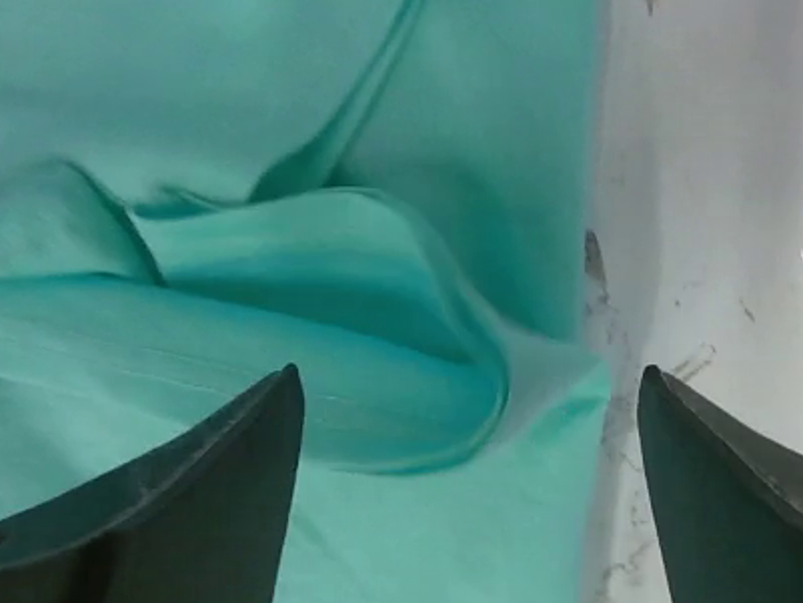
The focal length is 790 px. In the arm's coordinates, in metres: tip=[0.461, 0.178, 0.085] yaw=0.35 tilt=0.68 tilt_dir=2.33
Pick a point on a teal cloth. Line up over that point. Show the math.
Teal cloth: at (217, 81)
Going straight down, the gripper lands at: (528, 321)
Gap right in the image ~ -0.091 m
Gap up in the image ~ 0.058 m
Image right, in the arm's axes = (cos(yaw), sin(yaw)) = (cos(0.35), sin(0.35)) = (0.939, 0.343)
Image up, in the arm's axes = (-sin(yaw), cos(yaw)) = (-0.343, 0.939)
Move = gap right * image right + gap up * image up = -0.091 * (0.939, 0.343) + 0.058 * (-0.343, 0.939) = (-0.105, 0.023) m
Goal = tip + move = (0.461, 0.178) + (-0.105, 0.023) = (0.356, 0.201) m
Distance to move = sqrt((-0.105)**2 + 0.023**2) = 0.107 m
Lined up before moving (within 0.02 m)? 0.107 >= 0.02, so no
